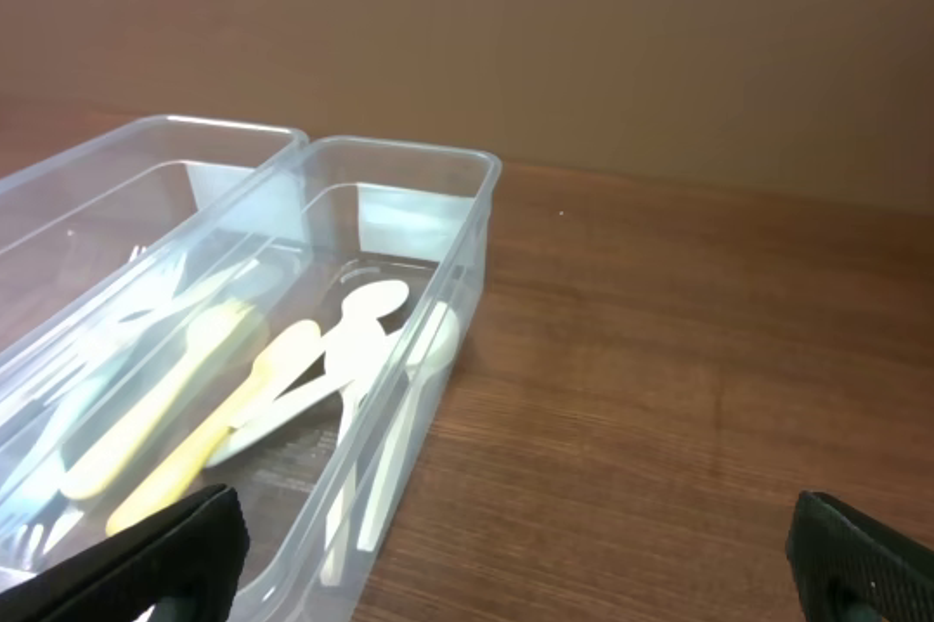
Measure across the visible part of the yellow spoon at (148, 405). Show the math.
Actual size: about 15.4 cm
Edge pixels: (71, 498), (234, 302)
Apparent size = sqrt((234 - 71)^2 + (498 - 302)^2) = 255 px
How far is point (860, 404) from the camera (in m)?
0.347
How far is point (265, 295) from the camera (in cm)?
40.3
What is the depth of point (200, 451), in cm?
27.2
